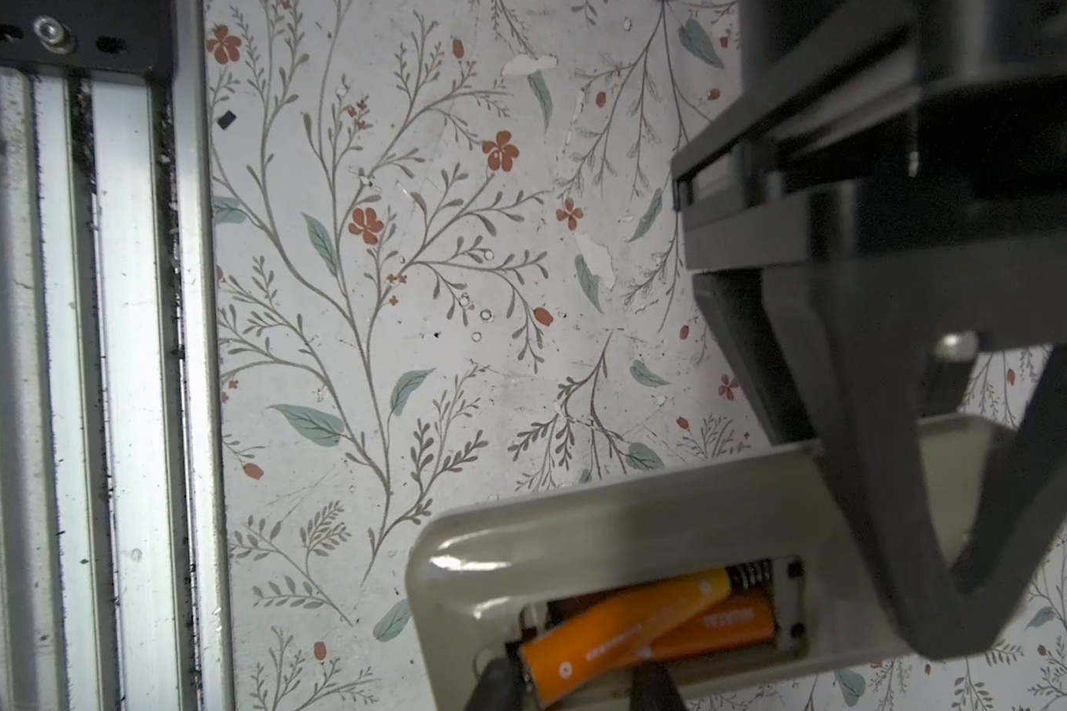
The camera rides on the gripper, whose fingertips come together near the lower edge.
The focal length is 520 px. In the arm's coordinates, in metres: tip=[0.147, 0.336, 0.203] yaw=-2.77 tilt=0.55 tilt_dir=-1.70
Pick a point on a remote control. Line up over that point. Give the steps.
Remote control: pixel (642, 521)
Spot straight below the gripper: (570, 692)
Error right in the picture ≈ 0.013 m
Error up in the picture ≈ 0.029 m
Picture right, in the arm's axes = (cos(yaw), sin(yaw)) = (cos(-2.77), sin(-2.77)) = (-0.932, -0.363)
Picture up, in the arm's axes = (-sin(yaw), cos(yaw)) = (0.363, -0.932)
Move = error right × picture right + error up × picture up = 0.013 × (-0.932, -0.363) + 0.029 × (0.363, -0.932) = (-0.002, -0.032) m
New position = tip + move = (0.147, 0.336) + (-0.002, -0.032) = (0.145, 0.304) m
Length of the move = √((-0.002)² + (-0.032)²) = 0.032 m
Lined up to begin with (within 0.02 m)? 0.032 ≥ 0.02, so no
